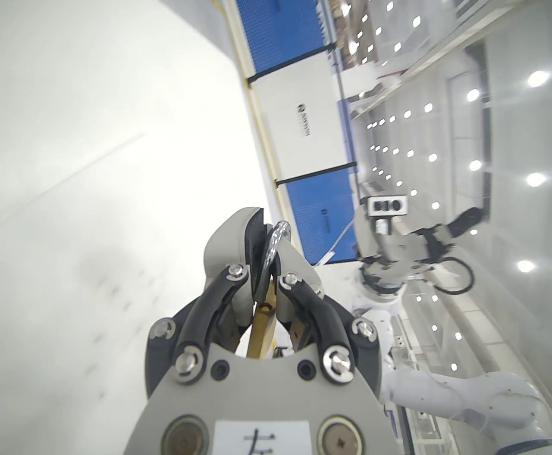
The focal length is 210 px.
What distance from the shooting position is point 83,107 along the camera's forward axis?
0.158 metres

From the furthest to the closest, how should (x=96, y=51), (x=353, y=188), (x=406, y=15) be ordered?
(x=406, y=15) → (x=353, y=188) → (x=96, y=51)

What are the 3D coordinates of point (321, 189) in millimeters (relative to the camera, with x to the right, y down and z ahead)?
(762, -557, 2967)

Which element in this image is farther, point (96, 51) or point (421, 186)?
point (421, 186)

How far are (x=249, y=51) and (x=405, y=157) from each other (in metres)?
5.695

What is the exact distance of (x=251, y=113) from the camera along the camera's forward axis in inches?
109.63

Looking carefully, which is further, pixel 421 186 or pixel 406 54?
pixel 421 186

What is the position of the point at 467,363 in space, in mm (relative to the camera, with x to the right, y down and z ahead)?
(4159, 2835, 3904)

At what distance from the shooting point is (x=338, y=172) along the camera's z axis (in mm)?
2812

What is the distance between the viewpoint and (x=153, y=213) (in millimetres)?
214

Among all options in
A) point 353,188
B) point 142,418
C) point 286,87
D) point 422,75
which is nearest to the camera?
point 142,418

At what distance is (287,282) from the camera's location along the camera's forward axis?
3.56 inches

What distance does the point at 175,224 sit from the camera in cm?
24.3

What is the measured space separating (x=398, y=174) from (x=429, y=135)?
163.6 cm

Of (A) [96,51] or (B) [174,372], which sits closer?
(B) [174,372]

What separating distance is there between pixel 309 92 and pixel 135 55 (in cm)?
280.4

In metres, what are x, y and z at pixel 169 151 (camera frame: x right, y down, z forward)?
(-0.120, -0.093, 0.247)

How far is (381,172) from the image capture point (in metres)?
6.737

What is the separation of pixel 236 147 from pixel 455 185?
6.129m

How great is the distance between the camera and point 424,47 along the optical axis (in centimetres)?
392.9

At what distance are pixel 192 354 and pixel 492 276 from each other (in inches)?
245.17

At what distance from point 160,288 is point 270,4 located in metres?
3.214

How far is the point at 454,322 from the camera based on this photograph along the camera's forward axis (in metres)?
4.451
